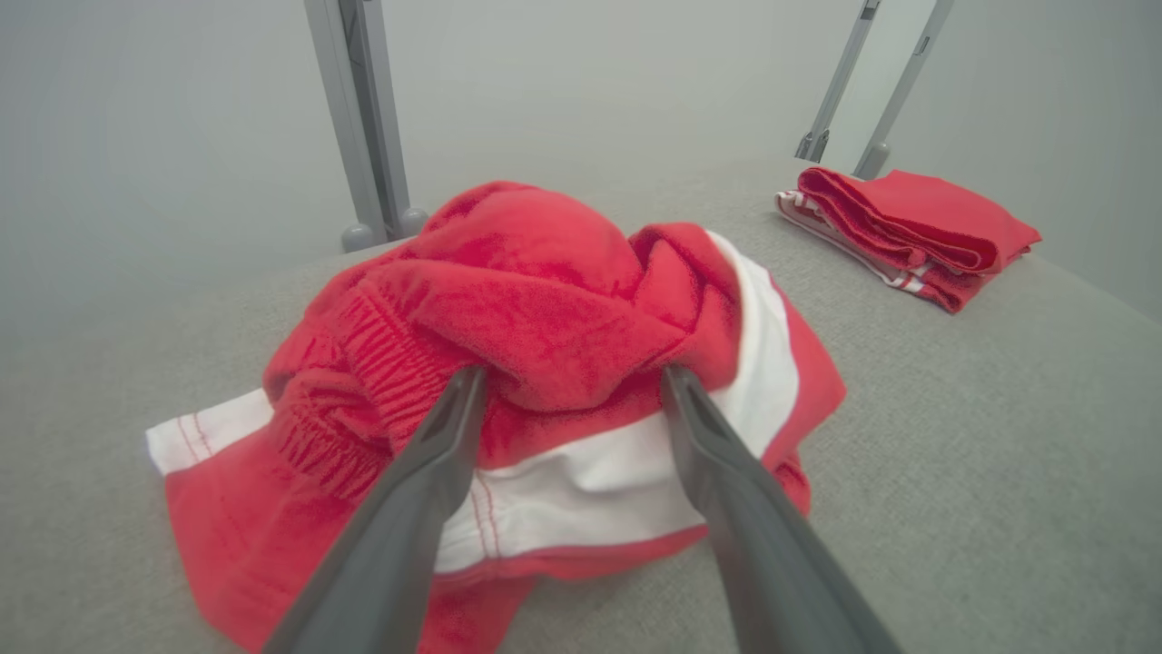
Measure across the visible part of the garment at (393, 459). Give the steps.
Real span: about 19.0 cm
Endpoints: (182, 554), (775, 289)
Span in pixels = sqrt((775 - 182)^2 + (554 - 289)^2) = 650 px
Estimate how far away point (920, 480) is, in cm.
18.0
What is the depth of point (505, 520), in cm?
9.9
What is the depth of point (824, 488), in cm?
17.2
